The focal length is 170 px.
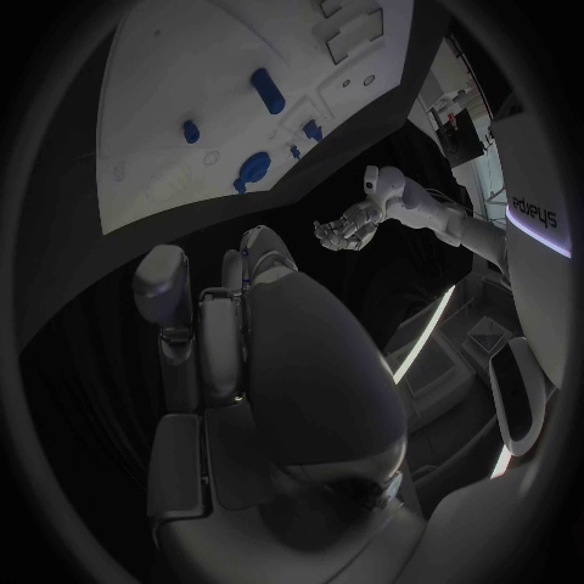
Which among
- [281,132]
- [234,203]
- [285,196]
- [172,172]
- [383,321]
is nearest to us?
[172,172]

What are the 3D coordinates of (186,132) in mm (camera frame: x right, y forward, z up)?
(-89, 102, 110)

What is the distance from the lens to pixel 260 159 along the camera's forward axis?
24.3 cm

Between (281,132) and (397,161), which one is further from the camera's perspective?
(397,161)

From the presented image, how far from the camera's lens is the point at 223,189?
269mm

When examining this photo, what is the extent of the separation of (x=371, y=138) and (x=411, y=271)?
99.9 cm

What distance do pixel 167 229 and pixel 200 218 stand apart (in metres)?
0.079

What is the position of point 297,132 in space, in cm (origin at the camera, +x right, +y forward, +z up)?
(1.5, 23.5, 21.7)

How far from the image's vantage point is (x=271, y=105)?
0.104 m

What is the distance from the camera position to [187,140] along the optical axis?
4.14 inches

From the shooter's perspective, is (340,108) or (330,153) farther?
(330,153)

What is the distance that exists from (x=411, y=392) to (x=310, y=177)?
2.458 m

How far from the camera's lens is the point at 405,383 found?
6.146 ft

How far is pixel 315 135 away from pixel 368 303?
1044 millimetres

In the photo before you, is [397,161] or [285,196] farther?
[397,161]

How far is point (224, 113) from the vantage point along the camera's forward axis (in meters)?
0.118

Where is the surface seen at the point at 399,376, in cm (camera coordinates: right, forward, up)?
(135.5, 163.3, -85.5)

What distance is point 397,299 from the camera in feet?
3.864

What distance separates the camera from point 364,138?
427mm

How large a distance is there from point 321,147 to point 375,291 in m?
0.958

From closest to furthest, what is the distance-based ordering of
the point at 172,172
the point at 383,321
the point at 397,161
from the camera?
the point at 172,172 < the point at 397,161 < the point at 383,321

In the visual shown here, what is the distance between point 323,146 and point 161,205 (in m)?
0.379

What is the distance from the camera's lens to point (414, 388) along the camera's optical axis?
5.583 feet
